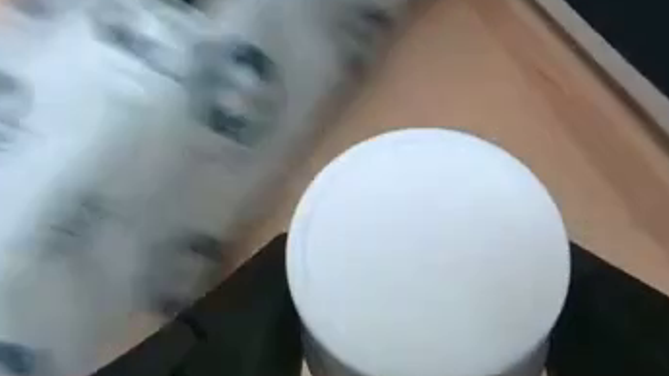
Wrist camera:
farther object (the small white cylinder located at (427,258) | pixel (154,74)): Pixel (154,74).
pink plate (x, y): Not found.
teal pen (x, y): Teal pen not visible.
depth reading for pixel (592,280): 8.4 cm.
